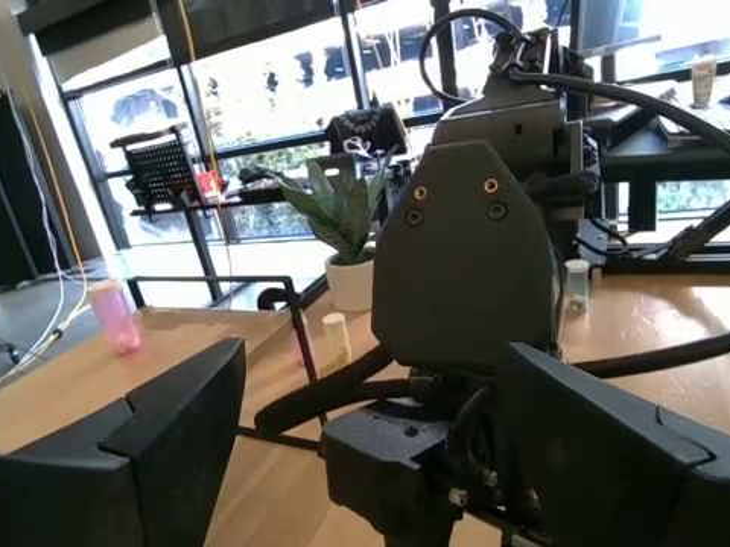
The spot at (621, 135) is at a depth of 1167 mm.
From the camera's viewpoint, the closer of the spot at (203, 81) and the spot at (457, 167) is the spot at (457, 167).
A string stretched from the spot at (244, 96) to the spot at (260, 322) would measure 3749 mm.
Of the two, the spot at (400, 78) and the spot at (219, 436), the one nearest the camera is the spot at (219, 436).
